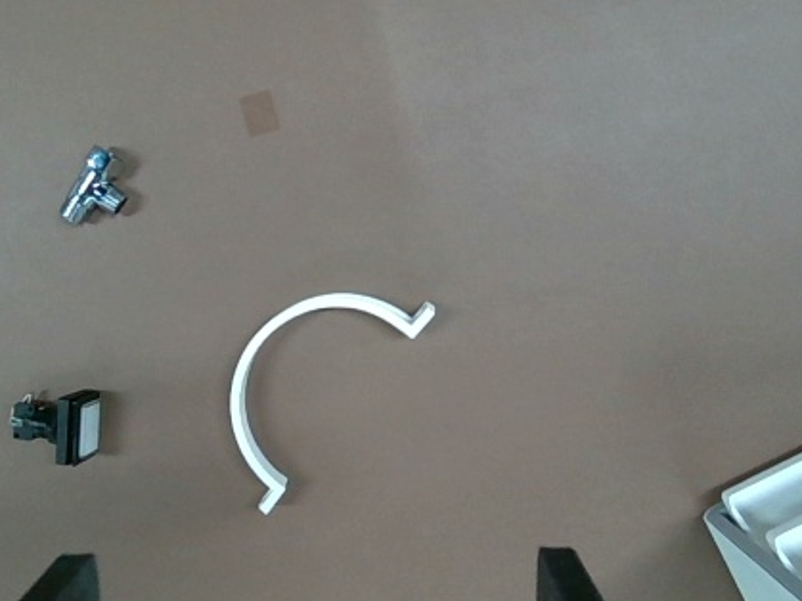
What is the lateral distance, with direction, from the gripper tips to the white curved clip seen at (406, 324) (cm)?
3.8 centimeters right.
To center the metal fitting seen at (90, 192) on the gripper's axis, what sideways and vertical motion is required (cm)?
19.1 centimeters left, 9.7 centimeters up.
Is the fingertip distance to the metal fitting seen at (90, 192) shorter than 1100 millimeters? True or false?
True.
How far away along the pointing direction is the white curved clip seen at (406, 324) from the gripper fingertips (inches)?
14.8 inches.
